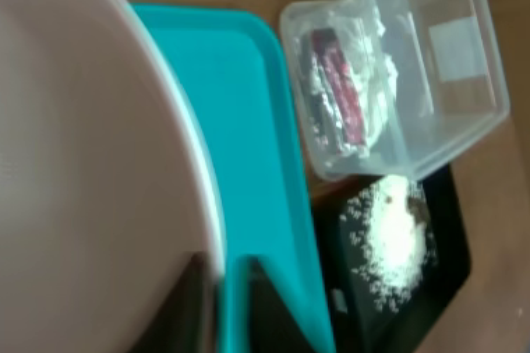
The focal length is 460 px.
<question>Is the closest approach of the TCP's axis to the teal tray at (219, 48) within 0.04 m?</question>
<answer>no</answer>
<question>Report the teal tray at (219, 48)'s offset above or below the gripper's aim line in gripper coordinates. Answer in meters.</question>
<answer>down by 0.053 m</answer>
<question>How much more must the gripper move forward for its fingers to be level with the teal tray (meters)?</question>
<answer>0.314 m</answer>
